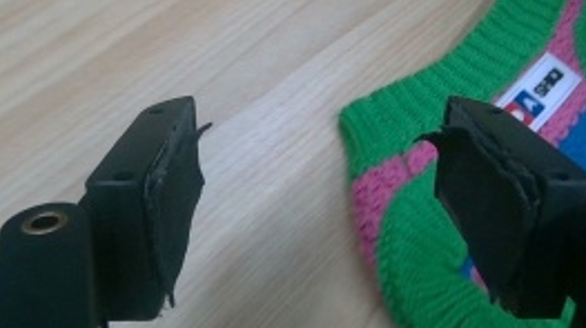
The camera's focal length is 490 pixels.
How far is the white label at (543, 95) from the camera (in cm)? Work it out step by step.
True size ≈ 1.5 cm
Opposite edges: (521, 75), (557, 108)
Size in the image = √((557 - 521)² + (108 - 75)²) = 49 px
Distance from the camera = focal length · true size / size in the image = 490 · 1.5 / 49 = 15.0 cm
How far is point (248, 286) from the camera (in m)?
0.127
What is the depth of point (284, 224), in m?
0.135
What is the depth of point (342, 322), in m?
0.124
